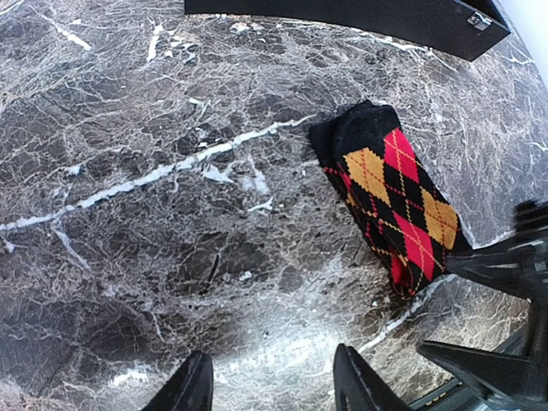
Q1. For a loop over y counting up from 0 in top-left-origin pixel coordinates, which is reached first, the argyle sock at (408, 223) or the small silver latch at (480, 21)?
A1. The small silver latch.

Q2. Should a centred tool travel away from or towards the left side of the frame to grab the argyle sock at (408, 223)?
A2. Away from.

